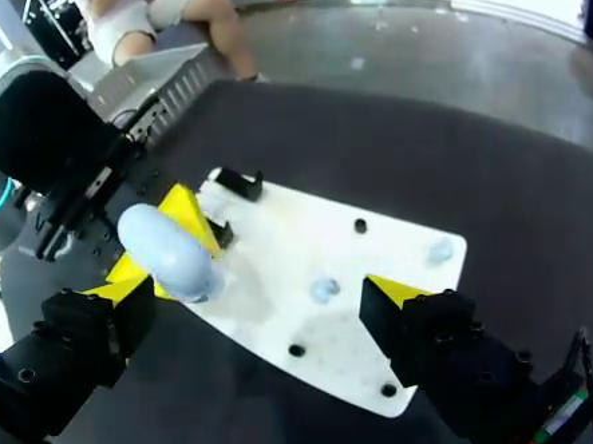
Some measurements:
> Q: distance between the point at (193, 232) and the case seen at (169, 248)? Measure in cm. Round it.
roughly 3 cm
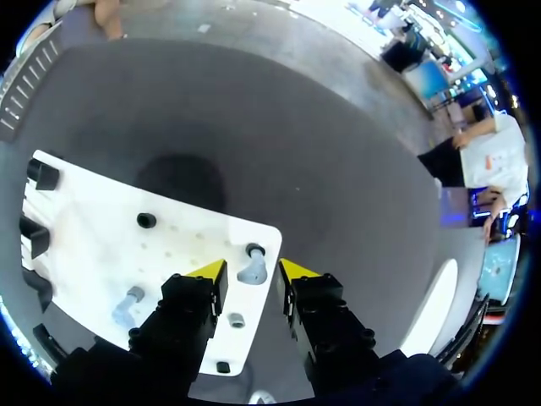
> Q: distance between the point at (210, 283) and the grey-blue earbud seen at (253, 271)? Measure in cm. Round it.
roughly 3 cm
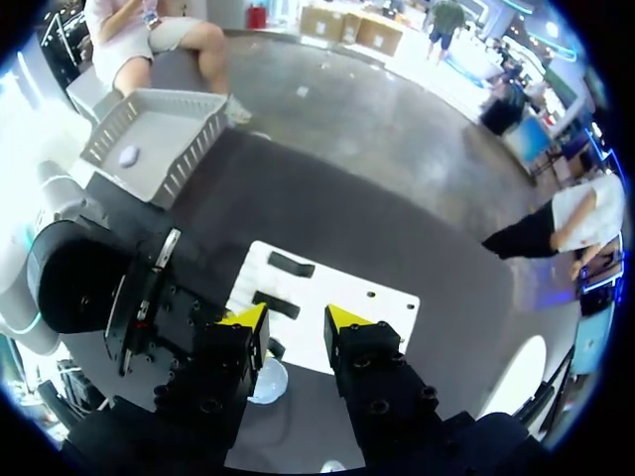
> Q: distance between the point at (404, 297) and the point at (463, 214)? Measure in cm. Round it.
roughly 134 cm
